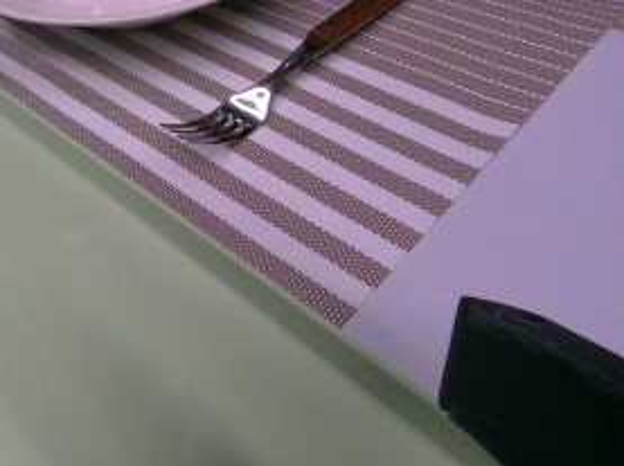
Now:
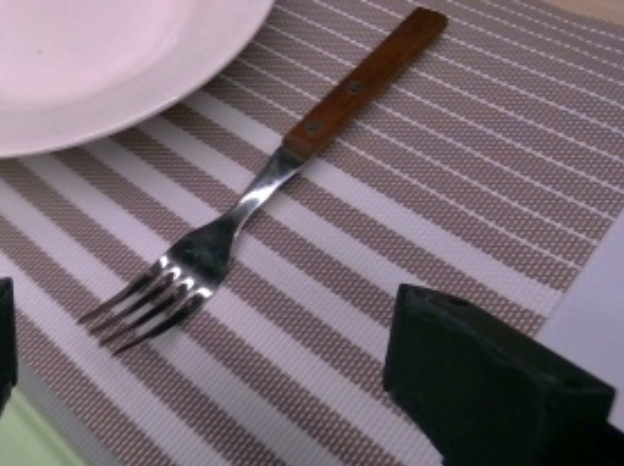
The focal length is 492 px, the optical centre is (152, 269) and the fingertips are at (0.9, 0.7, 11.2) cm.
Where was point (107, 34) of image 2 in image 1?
out of view
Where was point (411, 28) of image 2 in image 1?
out of view
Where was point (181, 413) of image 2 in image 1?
[242, 201]
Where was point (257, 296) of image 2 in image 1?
[291, 132]
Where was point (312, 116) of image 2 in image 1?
[326, 18]
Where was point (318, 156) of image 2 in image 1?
[332, 51]
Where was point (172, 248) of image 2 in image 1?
[221, 103]
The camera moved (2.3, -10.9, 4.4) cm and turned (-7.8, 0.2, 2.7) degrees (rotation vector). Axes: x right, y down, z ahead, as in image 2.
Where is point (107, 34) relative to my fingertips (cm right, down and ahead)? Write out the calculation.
Match in image 1: out of view, so can't triangulate
Estimated depth ≈ 23.2 cm
Right of the camera = (x − centre x) × depth ÷ focal length = (107 − 152) × 23.2 ÷ 492 = -2.1 cm
Down from the camera = (y − centre y) × depth ÷ focal length = (34 − 269) × 23.2 ÷ 492 = -11.1 cm
From the fingertips = (right, down, depth) − fingertips = (-2.1, -11.1, 23.2) − (0.9, 0.7, 11.2) = (-3.0, -11.8, 12.0) cm
Between the fingers? no
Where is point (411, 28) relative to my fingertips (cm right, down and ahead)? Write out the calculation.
Match in image 1: out of view, so can't triangulate
Estimated depth ≈ 21.0 cm
Right of the camera ≈ 11.2 cm
Down from the camera ≈ -10.5 cm
From the fingertips = (right, down, depth) − fingertips = (11.2, -10.5, 21.0) − (0.9, 0.7, 11.2) = (10.3, -11.2, 9.8) cm
Between the fingers? no
